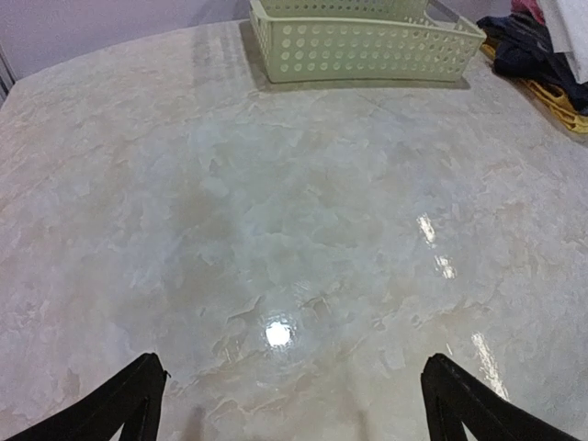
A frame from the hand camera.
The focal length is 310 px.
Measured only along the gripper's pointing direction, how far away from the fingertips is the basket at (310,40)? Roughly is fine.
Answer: approximately 27 cm
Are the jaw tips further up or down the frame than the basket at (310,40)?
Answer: down
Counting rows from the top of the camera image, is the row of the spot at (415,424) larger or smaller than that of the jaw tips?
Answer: larger
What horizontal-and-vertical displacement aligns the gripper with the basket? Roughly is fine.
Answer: right: 2 cm / up: 13 cm
